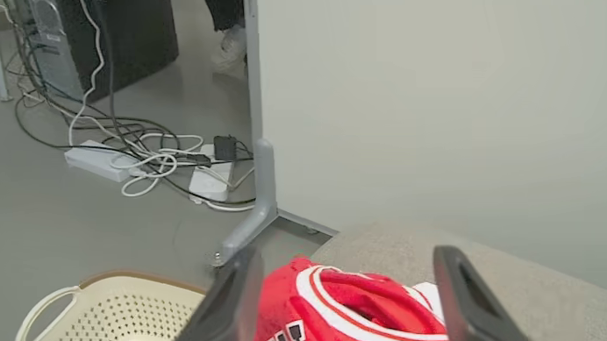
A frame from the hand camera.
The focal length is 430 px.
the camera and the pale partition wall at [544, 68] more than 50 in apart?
no
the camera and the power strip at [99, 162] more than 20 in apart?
yes
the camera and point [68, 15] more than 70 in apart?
no
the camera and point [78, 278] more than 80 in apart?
no
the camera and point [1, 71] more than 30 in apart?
yes
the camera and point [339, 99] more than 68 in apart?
no
